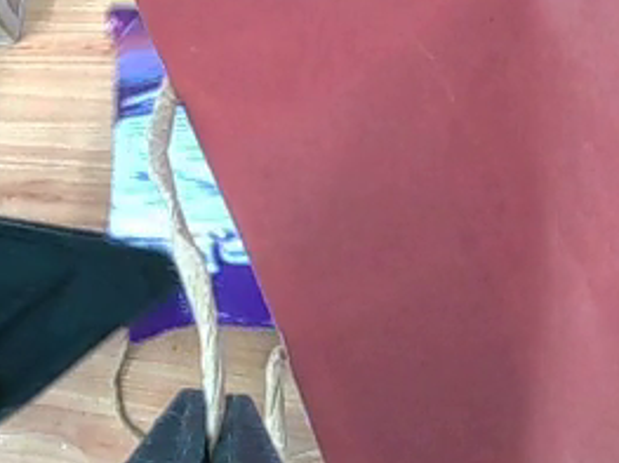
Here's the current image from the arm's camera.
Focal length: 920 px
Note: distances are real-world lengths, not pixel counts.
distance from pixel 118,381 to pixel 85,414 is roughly 0.02 m
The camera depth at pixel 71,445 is 0.37 m.
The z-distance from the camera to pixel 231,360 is 0.37 m.
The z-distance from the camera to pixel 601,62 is 0.20 m.
